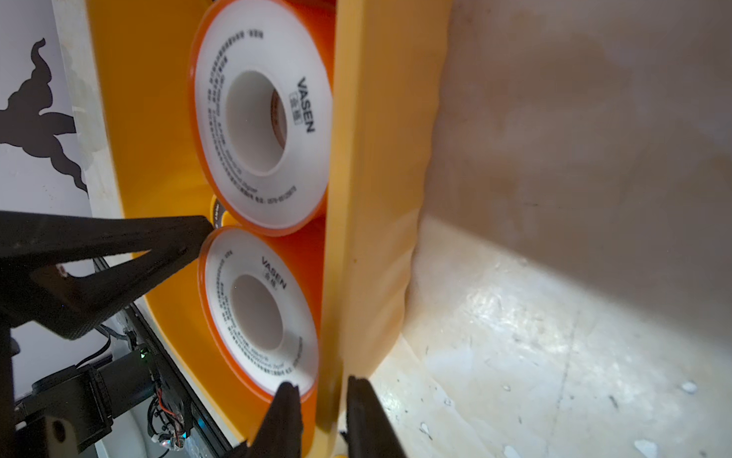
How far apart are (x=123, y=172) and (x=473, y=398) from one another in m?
0.199

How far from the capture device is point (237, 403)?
0.148 m

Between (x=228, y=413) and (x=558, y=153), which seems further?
(x=228, y=413)

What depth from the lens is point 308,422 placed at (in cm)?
12.2

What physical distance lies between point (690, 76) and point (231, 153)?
12.7cm

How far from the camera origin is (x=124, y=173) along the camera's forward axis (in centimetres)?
16.6

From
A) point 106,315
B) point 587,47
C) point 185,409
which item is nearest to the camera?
point 587,47

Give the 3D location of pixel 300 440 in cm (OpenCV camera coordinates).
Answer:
(-1.7, 4.8, 8.2)

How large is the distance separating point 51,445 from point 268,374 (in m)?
0.075

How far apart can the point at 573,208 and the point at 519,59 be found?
0.143ft

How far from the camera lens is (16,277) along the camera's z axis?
103 mm

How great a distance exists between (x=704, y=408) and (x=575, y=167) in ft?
0.217

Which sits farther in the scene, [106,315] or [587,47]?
[106,315]

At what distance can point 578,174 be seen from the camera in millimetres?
103

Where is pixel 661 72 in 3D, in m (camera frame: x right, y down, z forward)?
(0.070, -0.035, 0.088)

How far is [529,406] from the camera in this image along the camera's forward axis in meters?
0.132

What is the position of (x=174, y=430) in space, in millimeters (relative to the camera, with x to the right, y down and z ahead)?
(-258, 251, 429)

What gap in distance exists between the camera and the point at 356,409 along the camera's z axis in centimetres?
8.4

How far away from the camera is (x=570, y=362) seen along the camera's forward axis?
0.119m

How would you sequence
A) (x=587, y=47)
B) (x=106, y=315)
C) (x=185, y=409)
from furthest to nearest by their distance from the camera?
(x=185, y=409) > (x=106, y=315) > (x=587, y=47)

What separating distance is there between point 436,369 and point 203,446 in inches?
15.17

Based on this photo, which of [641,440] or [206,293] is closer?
[641,440]

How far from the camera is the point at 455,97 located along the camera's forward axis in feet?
0.382
